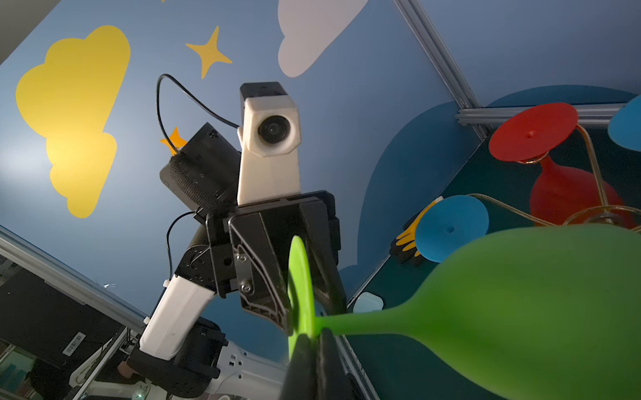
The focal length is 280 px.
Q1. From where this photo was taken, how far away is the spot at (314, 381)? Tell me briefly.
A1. Looks like 0.076 m.

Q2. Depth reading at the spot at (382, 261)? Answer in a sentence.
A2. That's 0.901 m.

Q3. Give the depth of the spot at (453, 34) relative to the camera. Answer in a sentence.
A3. The depth is 0.707 m.

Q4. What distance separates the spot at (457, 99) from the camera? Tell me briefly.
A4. 0.849 m from the camera.

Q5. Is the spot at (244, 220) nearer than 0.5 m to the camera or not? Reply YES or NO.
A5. YES

